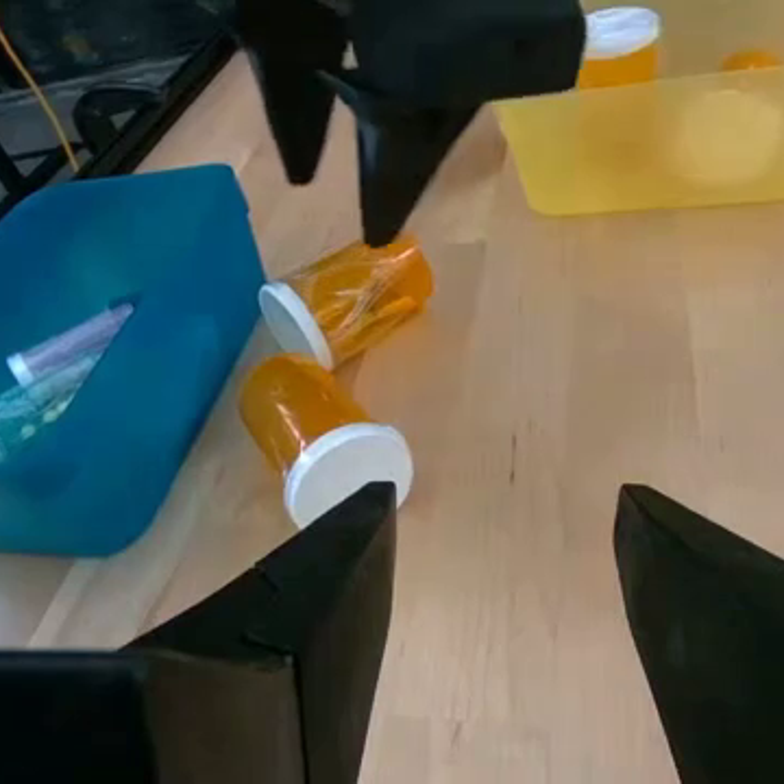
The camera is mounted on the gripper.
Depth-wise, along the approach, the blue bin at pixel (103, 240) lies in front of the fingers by 293 millimetres.
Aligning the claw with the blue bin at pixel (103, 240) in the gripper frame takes 199 millimetres left and 6 millimetres up.
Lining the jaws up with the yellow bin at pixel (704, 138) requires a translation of 106 millimetres right and 58 millimetres up.
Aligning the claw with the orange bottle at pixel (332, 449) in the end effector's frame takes 48 millimetres left and 39 millimetres down.
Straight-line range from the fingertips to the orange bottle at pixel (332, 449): 129 millimetres.
